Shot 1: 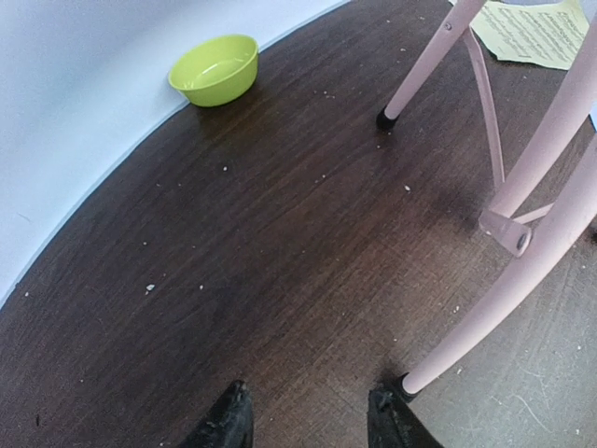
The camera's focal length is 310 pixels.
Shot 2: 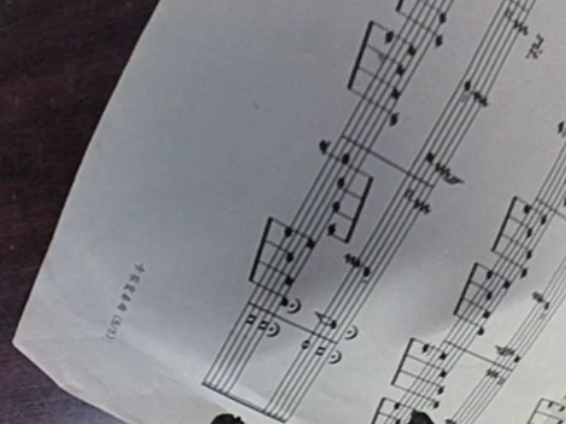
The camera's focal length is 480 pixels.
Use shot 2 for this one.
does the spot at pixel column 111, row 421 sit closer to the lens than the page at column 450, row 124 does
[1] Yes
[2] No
2
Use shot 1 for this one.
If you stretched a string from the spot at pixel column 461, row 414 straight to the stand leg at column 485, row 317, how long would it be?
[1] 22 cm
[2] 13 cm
2
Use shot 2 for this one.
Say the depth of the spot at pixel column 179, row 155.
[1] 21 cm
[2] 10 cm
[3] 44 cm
2
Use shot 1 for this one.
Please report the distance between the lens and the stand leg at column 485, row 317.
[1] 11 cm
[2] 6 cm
1
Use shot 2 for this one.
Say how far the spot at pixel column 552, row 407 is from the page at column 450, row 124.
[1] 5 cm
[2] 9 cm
2
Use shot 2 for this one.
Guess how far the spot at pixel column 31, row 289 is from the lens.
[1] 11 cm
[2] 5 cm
1
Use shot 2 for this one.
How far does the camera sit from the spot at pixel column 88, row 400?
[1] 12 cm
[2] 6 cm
1
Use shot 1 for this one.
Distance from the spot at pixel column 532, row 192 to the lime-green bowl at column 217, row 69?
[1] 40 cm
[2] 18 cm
1
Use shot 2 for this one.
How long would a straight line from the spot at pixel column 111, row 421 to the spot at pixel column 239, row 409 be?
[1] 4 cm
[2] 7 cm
1
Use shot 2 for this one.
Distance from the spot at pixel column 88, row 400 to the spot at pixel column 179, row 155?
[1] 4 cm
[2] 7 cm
2
